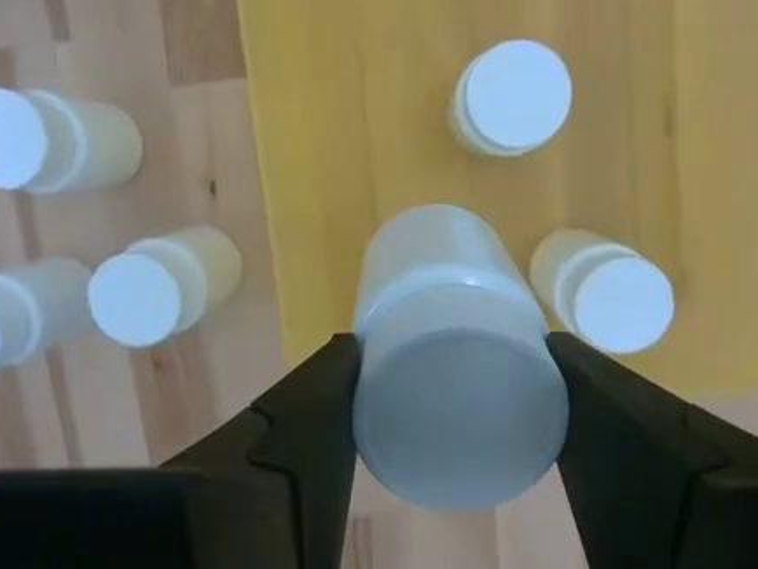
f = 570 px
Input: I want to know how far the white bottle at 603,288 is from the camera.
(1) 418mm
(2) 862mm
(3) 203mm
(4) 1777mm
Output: (3)
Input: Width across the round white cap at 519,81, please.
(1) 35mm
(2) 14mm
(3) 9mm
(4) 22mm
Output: (1)
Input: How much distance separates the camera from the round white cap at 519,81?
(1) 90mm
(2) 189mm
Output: (2)
